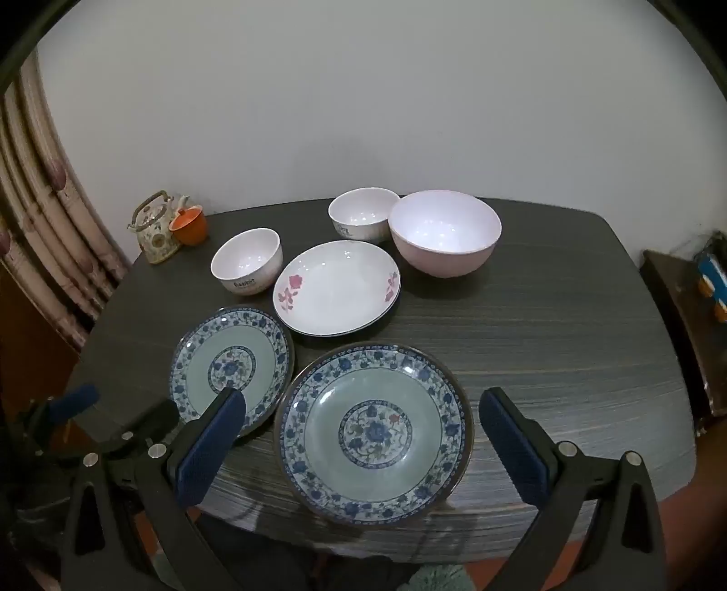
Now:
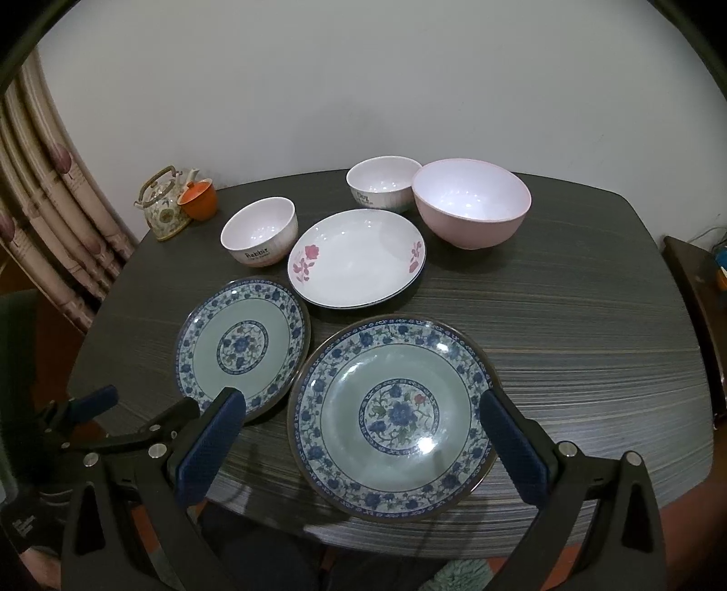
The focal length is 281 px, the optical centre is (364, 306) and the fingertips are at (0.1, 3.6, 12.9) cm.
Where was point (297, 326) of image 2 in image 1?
[282, 352]
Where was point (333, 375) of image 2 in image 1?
[315, 396]
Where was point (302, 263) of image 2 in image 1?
[286, 293]
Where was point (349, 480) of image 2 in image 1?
[330, 491]
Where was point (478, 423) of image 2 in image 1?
[449, 439]
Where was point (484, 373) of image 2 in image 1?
[453, 394]
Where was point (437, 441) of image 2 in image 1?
[410, 455]
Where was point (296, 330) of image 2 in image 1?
[281, 356]
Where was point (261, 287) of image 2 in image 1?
[249, 314]
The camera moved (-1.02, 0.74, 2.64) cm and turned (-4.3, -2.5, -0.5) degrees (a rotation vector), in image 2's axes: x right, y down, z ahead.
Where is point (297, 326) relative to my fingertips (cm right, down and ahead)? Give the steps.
In image 1: (282, 352)
Lens distortion: small
Without the rotation = (282, 352) rotated by (4.3, 2.5, 0.5) degrees = (296, 330)
Disparity in y = 330 - 326 = 4 px, too small to triangulate
Depth by eye ≈ 29.7 cm
Right of the camera ≈ -7.3 cm
Down from the camera ≈ 2.2 cm
Offset = (right, down, depth) - fingertips = (-7.3, 2.2, 29.7) - (0.1, 3.6, 12.9) = (-7.4, -1.4, 16.8) cm
Would closing now pinch that exact spot? no
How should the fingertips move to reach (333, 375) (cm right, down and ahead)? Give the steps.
In image 1: (315, 396)
Lens distortion: small
Without the rotation = (315, 396) rotated by (4.3, 2.5, 0.5) degrees = (328, 372)
Disparity in x = 328 - 333 = -5 px, too small to triangulate
Depth by eye ≈ 26.3 cm
Right of the camera ≈ -3.0 cm
Down from the camera ≈ 6.6 cm
Offset = (right, down, depth) - fingertips = (-3.0, 6.6, 26.3) - (0.1, 3.6, 12.9) = (-3.1, 3.0, 13.4) cm
Would closing now pinch that exact spot? no
